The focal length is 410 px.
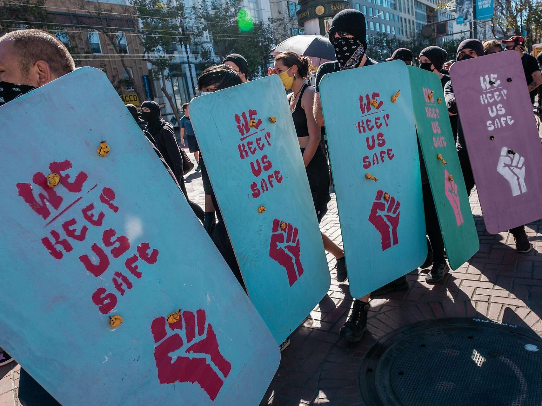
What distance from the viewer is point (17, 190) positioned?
3.93ft

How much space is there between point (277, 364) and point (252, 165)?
101 centimetres

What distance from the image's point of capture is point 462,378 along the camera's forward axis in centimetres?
221

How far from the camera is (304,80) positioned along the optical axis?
3382 mm

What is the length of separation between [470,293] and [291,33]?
43.7 m

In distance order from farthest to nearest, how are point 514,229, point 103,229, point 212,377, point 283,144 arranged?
point 514,229 → point 283,144 → point 212,377 → point 103,229

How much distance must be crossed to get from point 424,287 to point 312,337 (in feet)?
3.55

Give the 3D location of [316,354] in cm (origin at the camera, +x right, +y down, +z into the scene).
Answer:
(29, 96, 262)

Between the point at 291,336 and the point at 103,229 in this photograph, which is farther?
the point at 291,336

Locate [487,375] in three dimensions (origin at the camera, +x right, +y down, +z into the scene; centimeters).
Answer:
(116, 92, 221)

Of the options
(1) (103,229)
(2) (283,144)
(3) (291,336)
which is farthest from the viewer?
(3) (291,336)

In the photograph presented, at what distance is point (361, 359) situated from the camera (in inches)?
99.0

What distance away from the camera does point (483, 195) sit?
325 cm

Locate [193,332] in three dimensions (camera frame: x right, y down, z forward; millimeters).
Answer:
(-304, 512, 1625)

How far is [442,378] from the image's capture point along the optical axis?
7.37 feet

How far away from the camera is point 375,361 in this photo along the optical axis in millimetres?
2470

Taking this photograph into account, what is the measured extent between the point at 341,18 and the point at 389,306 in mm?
2110

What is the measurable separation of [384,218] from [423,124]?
71 cm

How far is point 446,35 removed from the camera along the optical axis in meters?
14.8

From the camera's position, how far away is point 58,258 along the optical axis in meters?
1.27

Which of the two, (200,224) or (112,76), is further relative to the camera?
(112,76)

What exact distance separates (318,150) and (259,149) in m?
1.14
